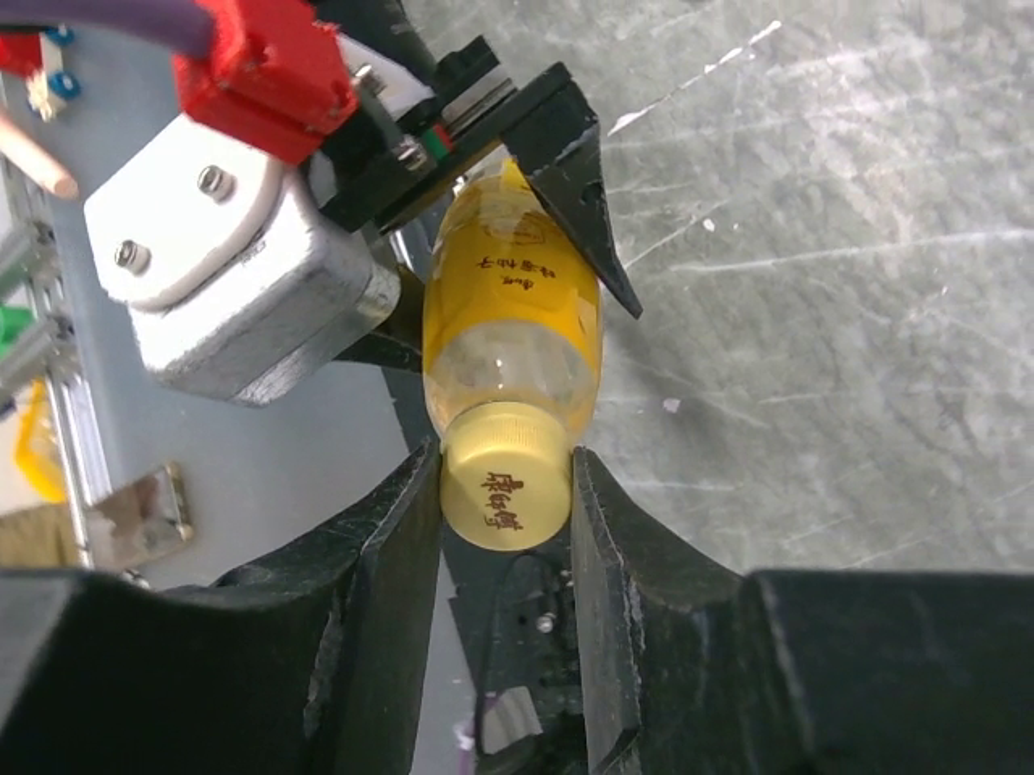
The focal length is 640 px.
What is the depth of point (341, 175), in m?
0.10
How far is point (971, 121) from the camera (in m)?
0.31
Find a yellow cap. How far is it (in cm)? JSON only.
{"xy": [508, 452], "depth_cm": 13.3}
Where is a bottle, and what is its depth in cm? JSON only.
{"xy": [511, 302], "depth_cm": 16.9}
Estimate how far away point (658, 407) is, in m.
0.38
